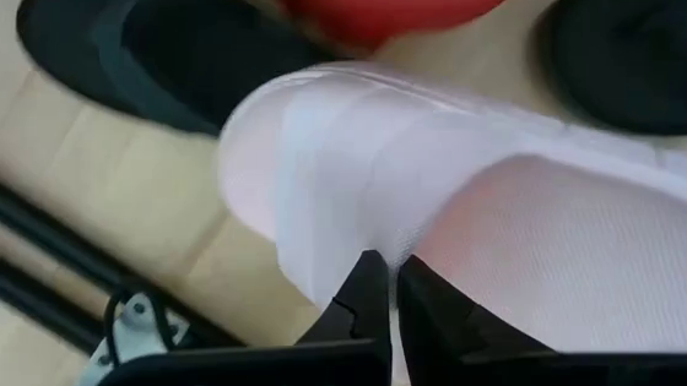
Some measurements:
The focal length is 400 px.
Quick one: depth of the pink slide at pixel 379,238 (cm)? 11.8
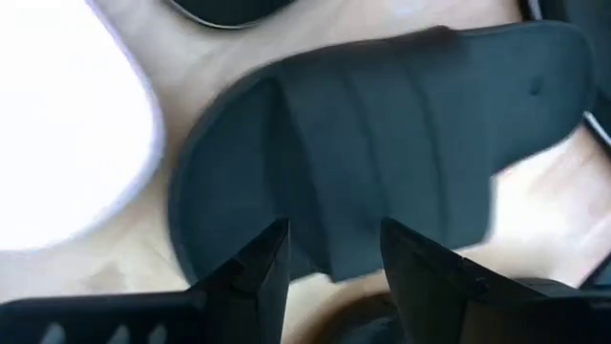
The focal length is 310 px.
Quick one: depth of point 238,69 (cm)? 12.9
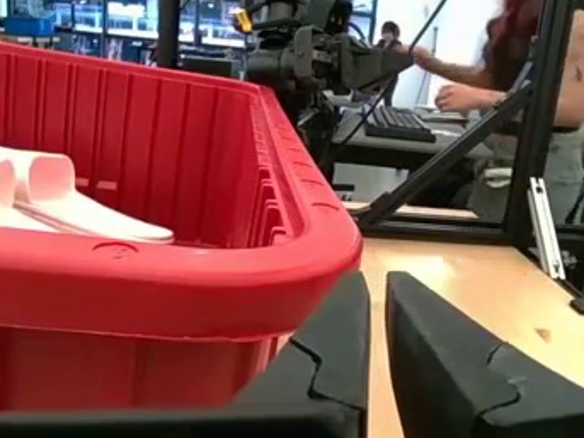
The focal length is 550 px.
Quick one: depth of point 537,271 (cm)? 71.0
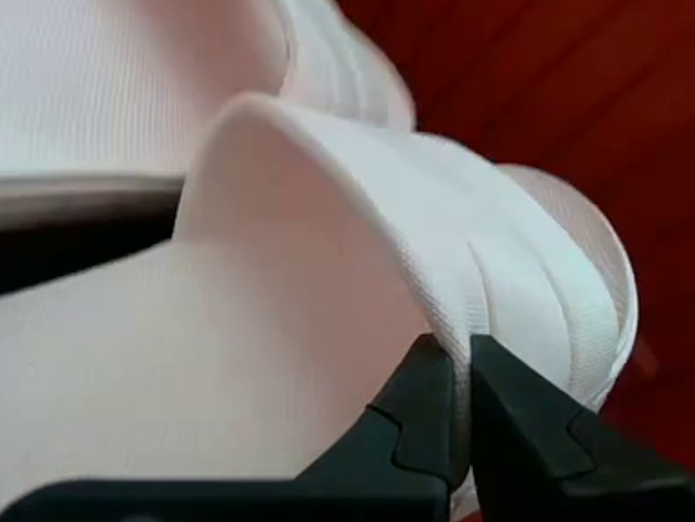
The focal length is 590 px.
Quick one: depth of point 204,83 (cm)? 17.5
